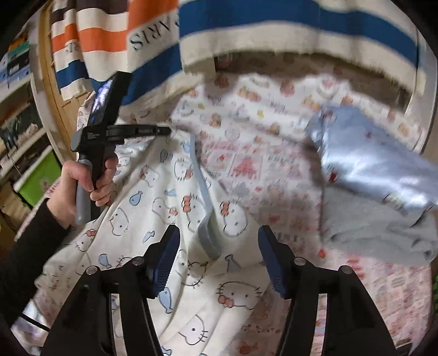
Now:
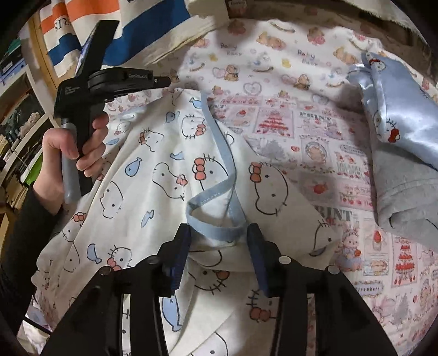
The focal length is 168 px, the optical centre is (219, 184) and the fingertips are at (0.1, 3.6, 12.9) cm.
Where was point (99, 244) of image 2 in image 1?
[110, 254]
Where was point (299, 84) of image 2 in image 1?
[271, 131]
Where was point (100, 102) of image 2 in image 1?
[112, 144]
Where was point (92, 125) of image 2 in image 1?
[105, 165]
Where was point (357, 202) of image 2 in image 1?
[305, 228]
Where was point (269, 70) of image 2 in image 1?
[246, 120]
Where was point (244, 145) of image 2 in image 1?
[218, 188]
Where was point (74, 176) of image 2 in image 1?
[87, 204]
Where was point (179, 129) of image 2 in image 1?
[172, 171]
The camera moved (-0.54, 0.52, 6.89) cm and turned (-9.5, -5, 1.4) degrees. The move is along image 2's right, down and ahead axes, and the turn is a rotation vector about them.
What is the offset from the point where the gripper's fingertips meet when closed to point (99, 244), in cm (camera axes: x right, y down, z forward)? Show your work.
In image 1: (110, 254)
Lens distortion: large, but it has little effect on this depth
Corrected for the turn = (110, 254) rotated by (9.5, 5, -1.4) degrees = (136, 223)
Disparity in x = 136 - 99 = 37 px
Pixels from centre = 136 - 219 = -83 px
Depth = (focal length * move right - pixels from centre * move ahead) / disparity = (168 * (-0.54) - (-83) * 6.89) / 37 = (-90.72 - (-571.87)) / 37 = 481.15 / 37 = 13.0 cm
Right of the camera: about -12.0 cm
Down from the camera: about 6.0 cm
Offset = (right, down, depth) - fingertips = (-12.0, 6.0, 13.0) - (0.1, 3.6, 12.9) = (-12.1, 2.4, 0.1) cm
If I closed now, would that point be between the fingertips? no
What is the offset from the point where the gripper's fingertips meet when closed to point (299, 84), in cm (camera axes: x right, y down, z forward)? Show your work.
In image 1: (271, 131)
Lens distortion: too large to triangulate
Depth by eye: about 22.8 cm
Right of the camera: about 13.9 cm
Down from the camera: about -17.2 cm
Offset = (right, down, depth) - fingertips = (13.9, -17.2, 22.8) - (0.1, 3.6, 12.9) = (13.8, -20.8, 9.9) cm
If I closed now, would that point be between the fingertips? no
